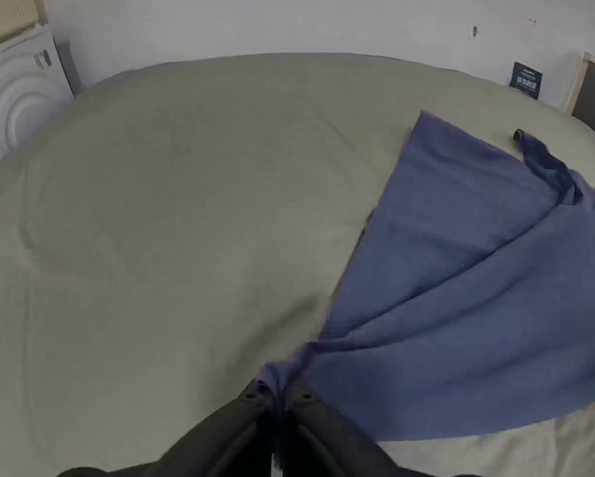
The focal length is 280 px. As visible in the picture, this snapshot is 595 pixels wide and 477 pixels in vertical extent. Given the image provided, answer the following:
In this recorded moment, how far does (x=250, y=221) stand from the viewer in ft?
0.74

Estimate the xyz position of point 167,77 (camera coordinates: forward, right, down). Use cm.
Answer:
(62.6, -34.4, -45.1)

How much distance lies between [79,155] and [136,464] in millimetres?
447

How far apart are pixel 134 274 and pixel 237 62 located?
2.414 ft

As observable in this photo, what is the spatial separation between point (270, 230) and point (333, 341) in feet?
0.34

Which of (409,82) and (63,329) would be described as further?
(409,82)

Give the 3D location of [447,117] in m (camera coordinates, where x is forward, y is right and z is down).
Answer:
(0.405, 0.257, -0.212)

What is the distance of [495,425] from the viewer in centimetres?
11.4

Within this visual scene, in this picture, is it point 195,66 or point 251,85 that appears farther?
point 195,66

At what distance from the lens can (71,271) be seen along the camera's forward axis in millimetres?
192

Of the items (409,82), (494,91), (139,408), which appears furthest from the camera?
(494,91)

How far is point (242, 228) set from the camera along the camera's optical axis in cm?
22.1

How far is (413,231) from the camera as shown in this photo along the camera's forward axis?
212mm

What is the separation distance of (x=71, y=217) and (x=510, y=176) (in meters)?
0.51

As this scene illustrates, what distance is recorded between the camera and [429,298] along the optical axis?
168mm

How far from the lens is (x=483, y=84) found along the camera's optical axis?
2.244 feet

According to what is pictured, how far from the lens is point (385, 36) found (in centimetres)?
79.3

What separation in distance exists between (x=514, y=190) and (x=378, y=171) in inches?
6.54

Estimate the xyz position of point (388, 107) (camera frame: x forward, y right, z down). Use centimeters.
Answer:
(40.6, 14.8, -21.4)

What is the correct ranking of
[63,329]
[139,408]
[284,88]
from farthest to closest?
[284,88] → [63,329] → [139,408]

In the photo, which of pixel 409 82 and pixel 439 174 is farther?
pixel 409 82

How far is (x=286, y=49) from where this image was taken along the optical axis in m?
0.85

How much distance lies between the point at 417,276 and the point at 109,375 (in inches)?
8.78
